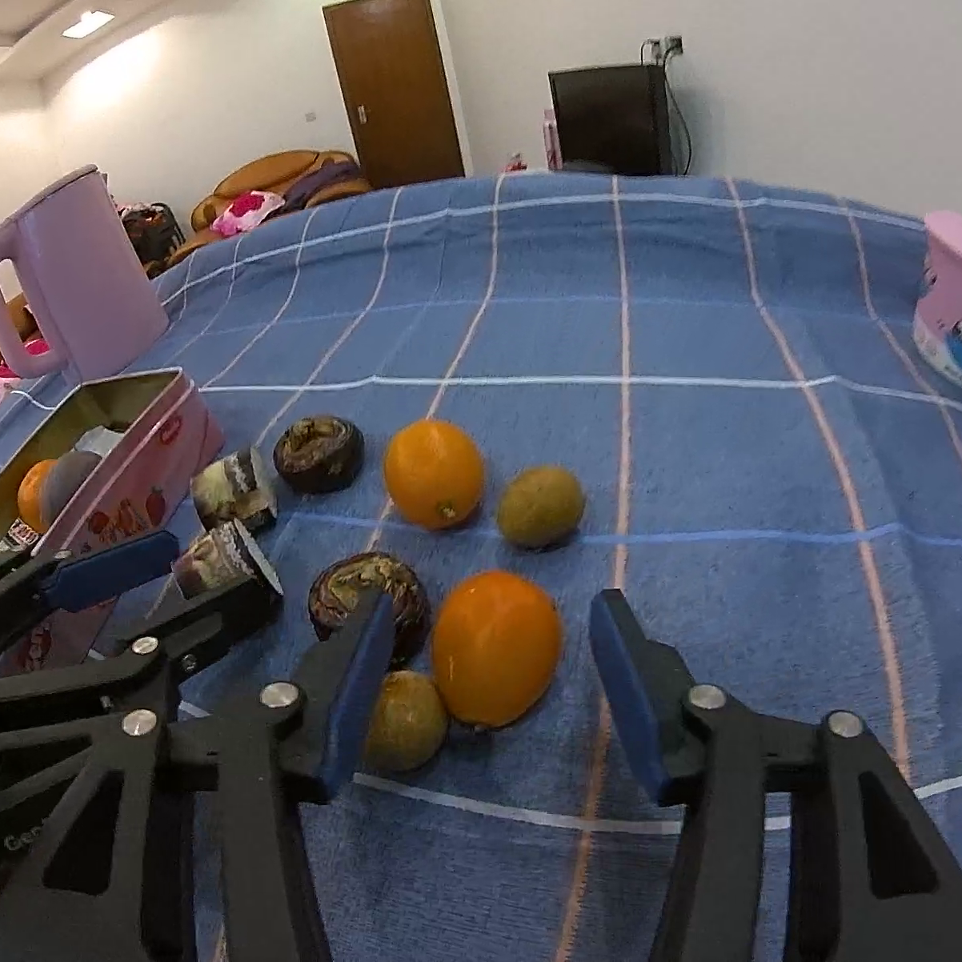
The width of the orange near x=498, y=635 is 3.2 cm.
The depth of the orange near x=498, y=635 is 11.4 cm.
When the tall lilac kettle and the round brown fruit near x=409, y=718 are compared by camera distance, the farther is the tall lilac kettle.
